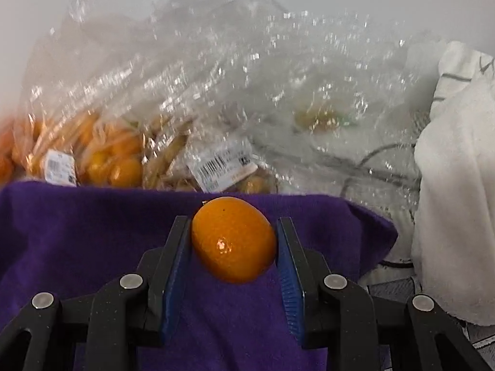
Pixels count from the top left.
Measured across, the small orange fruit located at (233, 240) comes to 0.034 m.
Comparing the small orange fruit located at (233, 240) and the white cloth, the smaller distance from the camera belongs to the small orange fruit.
